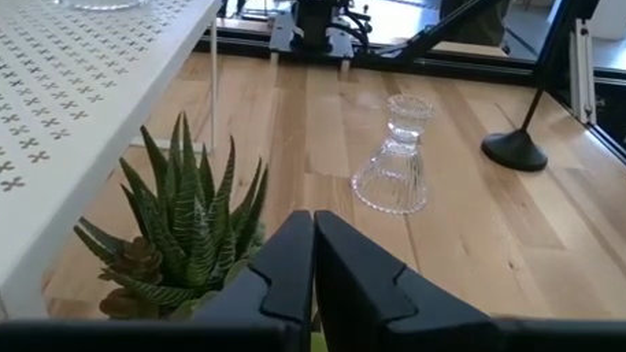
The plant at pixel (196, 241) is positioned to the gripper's left.
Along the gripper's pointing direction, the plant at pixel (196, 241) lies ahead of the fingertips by 8.8 cm.
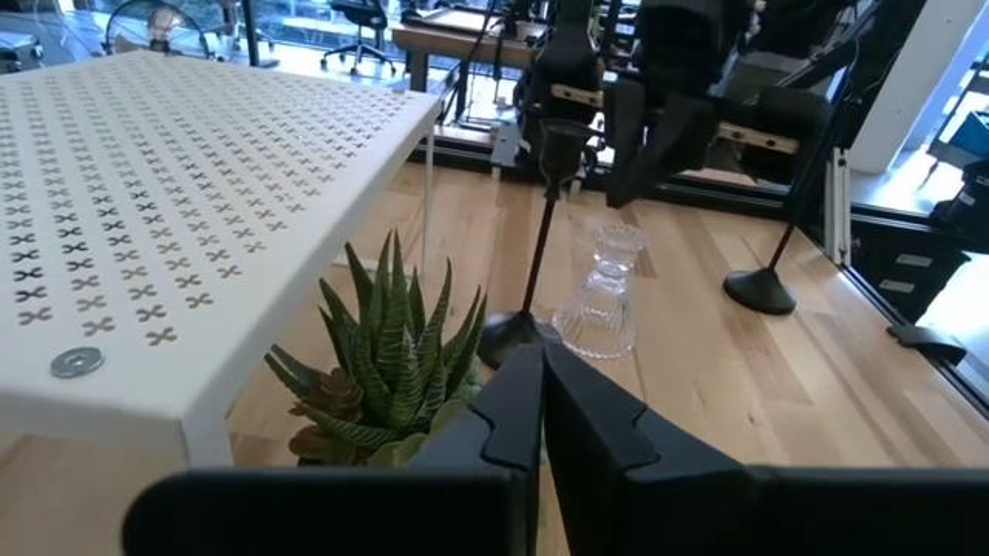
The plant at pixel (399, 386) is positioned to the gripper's left.
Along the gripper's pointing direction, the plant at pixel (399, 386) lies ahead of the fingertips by 8.7 cm.
